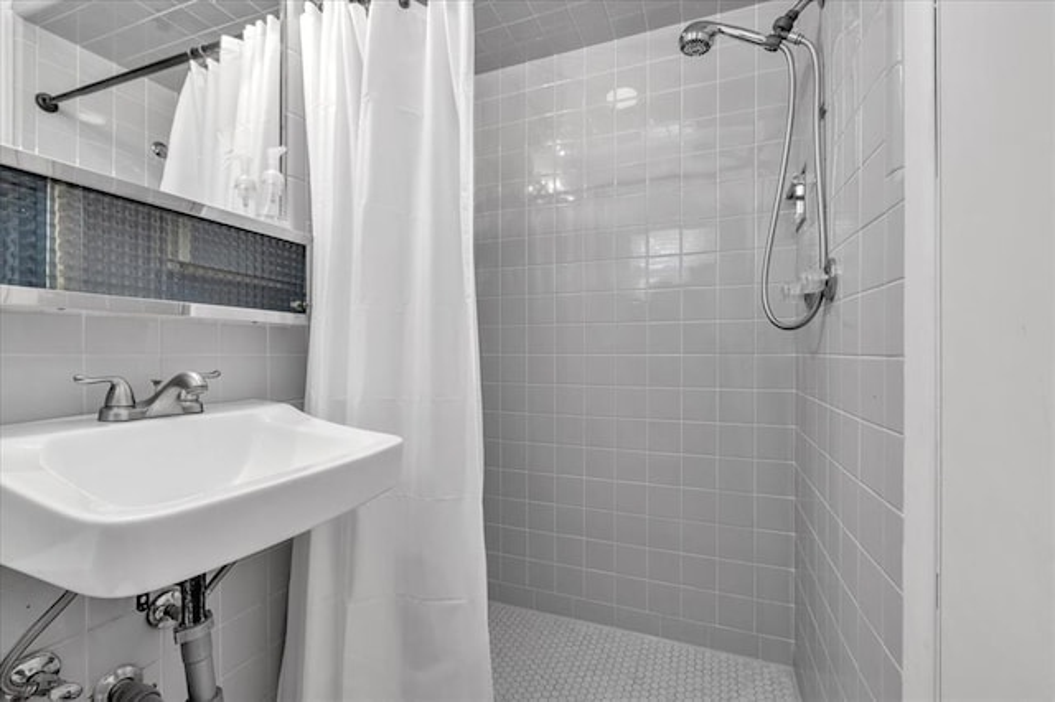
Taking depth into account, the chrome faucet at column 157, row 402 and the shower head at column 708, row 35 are 4.5 feet apart.
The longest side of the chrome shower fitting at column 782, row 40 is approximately 2.2 feet.
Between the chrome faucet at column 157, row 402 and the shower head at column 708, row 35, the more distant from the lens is the shower head.
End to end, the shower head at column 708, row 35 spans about 0.6 feet.
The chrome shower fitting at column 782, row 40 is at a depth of 4.5 feet.
